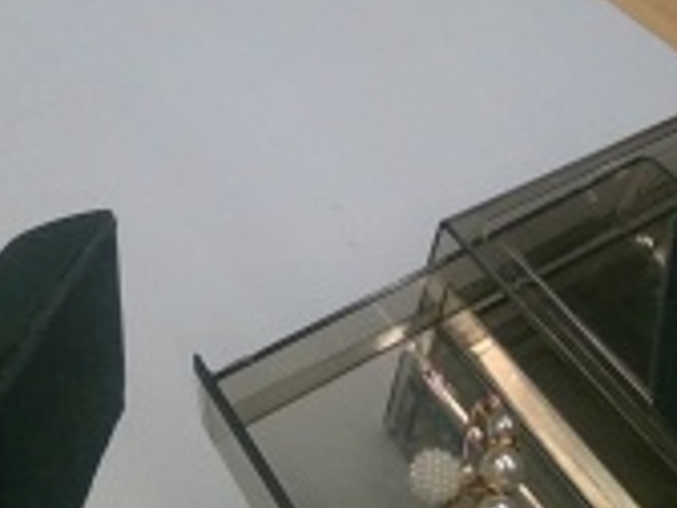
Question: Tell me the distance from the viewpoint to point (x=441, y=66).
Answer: 0.412 meters

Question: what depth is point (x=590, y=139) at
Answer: 0.391 meters

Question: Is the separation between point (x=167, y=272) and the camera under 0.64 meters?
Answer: Yes

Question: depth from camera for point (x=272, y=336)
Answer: 0.308 meters

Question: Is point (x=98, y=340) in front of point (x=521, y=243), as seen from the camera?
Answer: Yes

